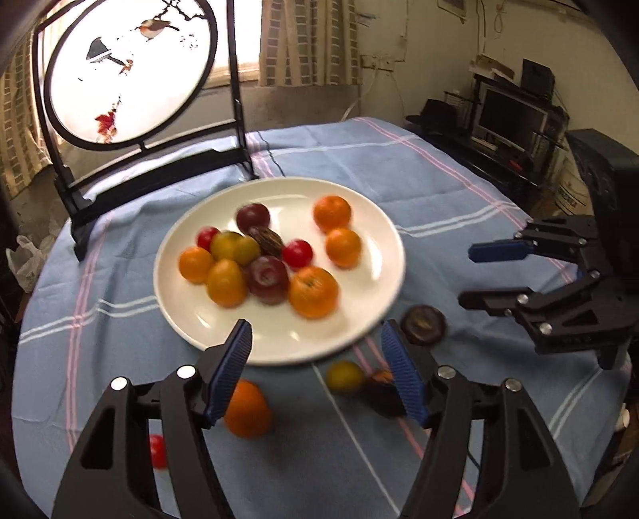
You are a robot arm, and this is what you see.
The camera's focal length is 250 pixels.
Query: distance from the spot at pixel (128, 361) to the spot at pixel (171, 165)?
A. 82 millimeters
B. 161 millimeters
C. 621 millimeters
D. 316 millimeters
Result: D. 316 millimeters
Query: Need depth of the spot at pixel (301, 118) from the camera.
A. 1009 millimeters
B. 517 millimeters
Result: A. 1009 millimeters
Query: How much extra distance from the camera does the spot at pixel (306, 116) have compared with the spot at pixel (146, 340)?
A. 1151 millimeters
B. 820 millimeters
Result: B. 820 millimeters
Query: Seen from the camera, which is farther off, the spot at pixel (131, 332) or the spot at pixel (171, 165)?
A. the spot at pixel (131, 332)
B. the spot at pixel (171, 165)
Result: B. the spot at pixel (171, 165)
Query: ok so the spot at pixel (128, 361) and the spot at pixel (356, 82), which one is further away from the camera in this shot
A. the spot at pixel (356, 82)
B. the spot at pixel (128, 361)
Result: A. the spot at pixel (356, 82)
